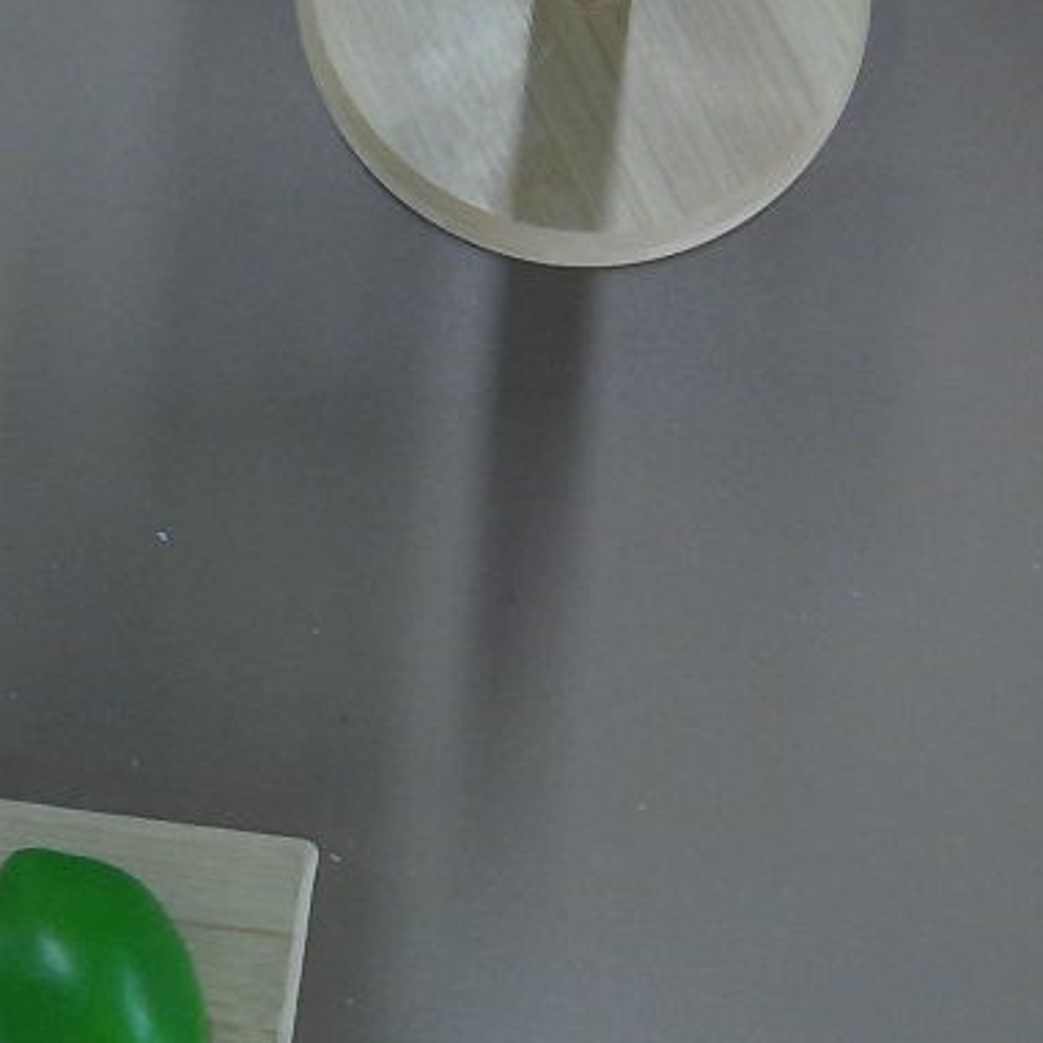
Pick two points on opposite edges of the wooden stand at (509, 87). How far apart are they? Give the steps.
Physical span ≈ 13.9 cm
Opposite edges: (319, 87), (852, 87)
Span in pixels = 852 - 319 = 533 px
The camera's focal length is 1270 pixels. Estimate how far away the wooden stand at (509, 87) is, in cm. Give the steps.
Depth = focal length · physical span / span in pixels = 1270 · 13.9 / 533 = 33.1 cm
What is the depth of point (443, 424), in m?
0.328
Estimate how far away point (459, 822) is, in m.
0.320
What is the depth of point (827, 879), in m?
0.322
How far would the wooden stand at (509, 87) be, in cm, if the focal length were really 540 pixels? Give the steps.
Depth = focal length · physical span / span in pixels = 540 · 13.9 / 533 = 14.1 cm
